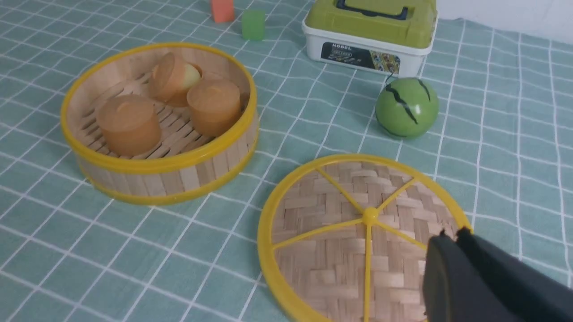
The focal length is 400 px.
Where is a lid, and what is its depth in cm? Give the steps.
Location: (396, 21)
Edges: (306, 24), (435, 24)
Size in the image = 435 - 306 = 129 px
True size ≈ 18.0 cm
Distance = focal length × true size / size in the image = 400 × 18.0 / 129 = 55.8 cm
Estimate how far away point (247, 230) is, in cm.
43.1
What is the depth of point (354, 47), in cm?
58.4
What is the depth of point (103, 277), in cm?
39.6
